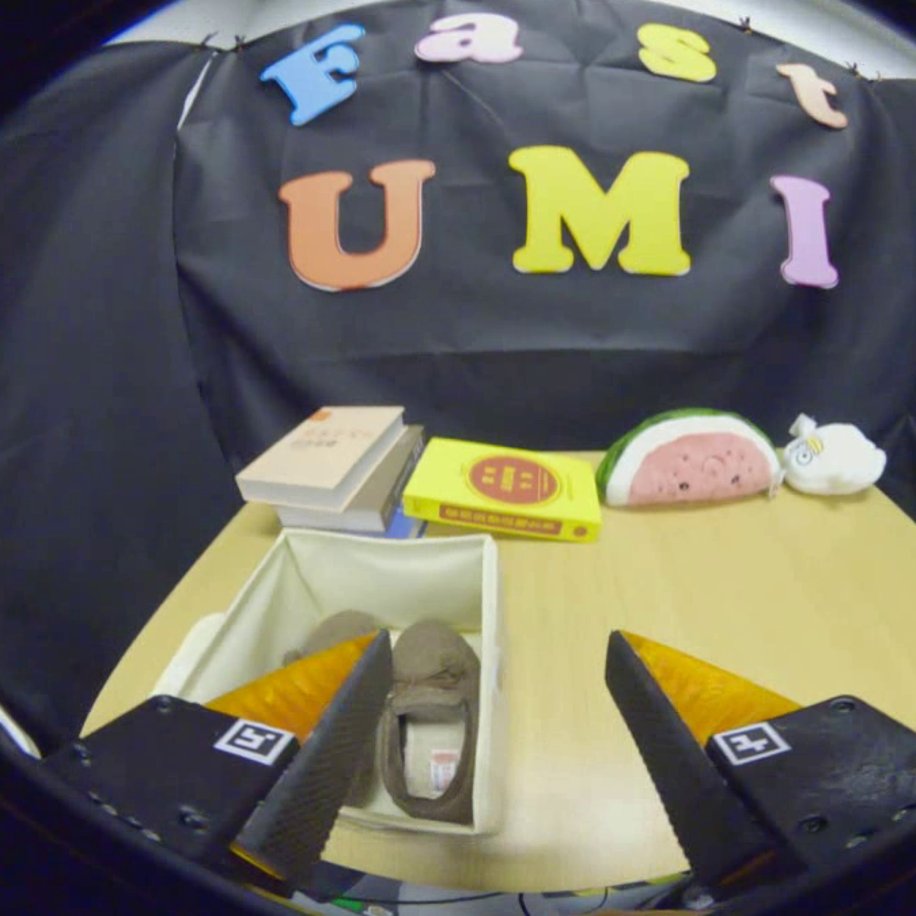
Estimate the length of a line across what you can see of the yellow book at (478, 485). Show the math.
Real size: about 26.4 cm
Edges: (412, 475), (598, 504)
Apparent size = sqrt((598 - 412)^2 + (504 - 475)^2) = 188 px
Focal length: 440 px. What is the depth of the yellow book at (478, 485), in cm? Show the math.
Distance = focal length * real size / apparent size = 440 * 26.4 / 188 = 61.8 cm
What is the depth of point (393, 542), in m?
0.33
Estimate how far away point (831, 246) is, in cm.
71.0
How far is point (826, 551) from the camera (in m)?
0.51
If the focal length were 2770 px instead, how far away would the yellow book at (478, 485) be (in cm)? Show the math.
Distance = focal length * real size / apparent size = 2770 * 26.4 / 188 = 389.0 cm
